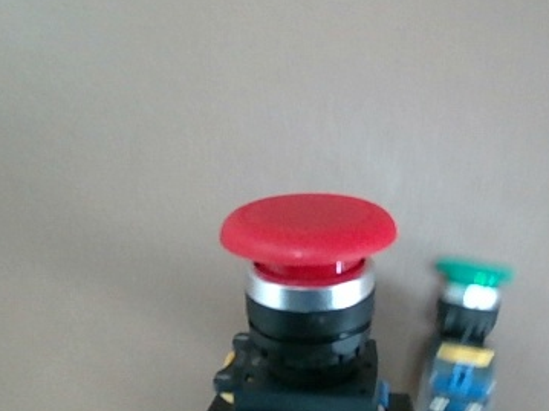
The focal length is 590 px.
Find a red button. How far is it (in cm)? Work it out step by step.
Location: (308, 229)
Opposite edges: (222, 239), (392, 239)
Size in the image = 392 - 222 = 170 px
True size ≈ 3.6 cm
Depth = focal length * true size / size in the image = 590 * 3.6 / 170 = 12.5 cm
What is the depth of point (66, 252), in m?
0.314
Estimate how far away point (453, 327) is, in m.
0.273
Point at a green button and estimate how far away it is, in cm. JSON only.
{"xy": [470, 281], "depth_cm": 27.3}
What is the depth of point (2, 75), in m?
0.320
